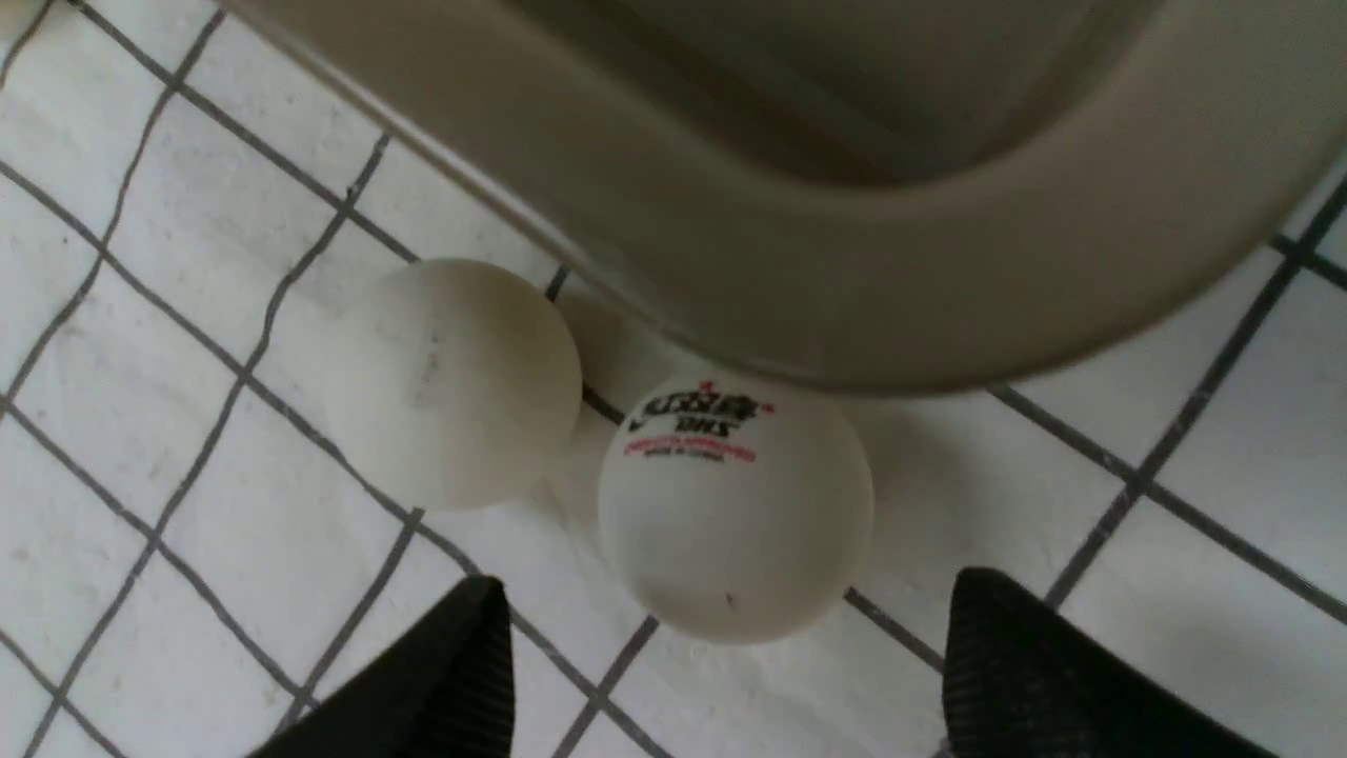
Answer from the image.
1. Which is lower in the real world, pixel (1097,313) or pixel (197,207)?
Pixel (197,207)
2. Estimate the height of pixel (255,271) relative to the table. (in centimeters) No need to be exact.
Around 0 centimeters
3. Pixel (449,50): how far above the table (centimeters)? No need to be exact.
Around 9 centimeters
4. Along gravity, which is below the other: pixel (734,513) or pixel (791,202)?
Pixel (734,513)
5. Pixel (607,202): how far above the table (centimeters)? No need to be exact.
Around 9 centimeters
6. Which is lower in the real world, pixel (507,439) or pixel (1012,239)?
Pixel (507,439)
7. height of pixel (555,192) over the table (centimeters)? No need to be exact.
Around 9 centimeters
